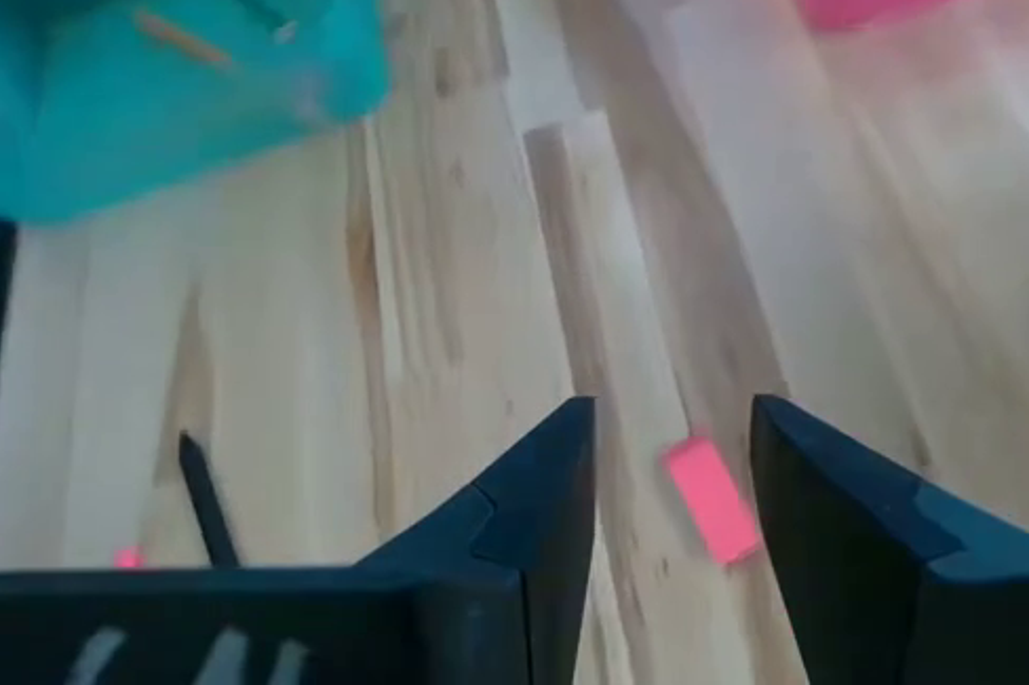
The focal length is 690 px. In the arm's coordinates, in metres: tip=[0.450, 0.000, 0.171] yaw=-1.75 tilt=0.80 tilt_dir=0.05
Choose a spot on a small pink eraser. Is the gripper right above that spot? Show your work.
Small pink eraser: pixel (709, 500)
Where the gripper would land: (748, 533)
Gap right in the image ≈ -0.014 m
Gap up in the image ≈ 0.013 m
Image right, in the arm's axes = (cos(yaw), sin(yaw)) = (cos(-1.75), sin(-1.75)) = (-0.178, -0.984)
Image up, in the arm's axes = (-sin(yaw), cos(yaw)) = (0.984, -0.178)
Move = gap right × image right + gap up × image up = -0.014 × (-0.178, -0.984) + 0.013 × (0.984, -0.178) = (0.015, 0.011) m
Goal = tip + move = (0.450, 0.000) + (0.015, 0.011) = (0.465, 0.011) m
Length of the move = √(0.015² + 0.011²) = 0.019 m
Lined up (within 0.02 m)? 0.019 < 0.02, so yes
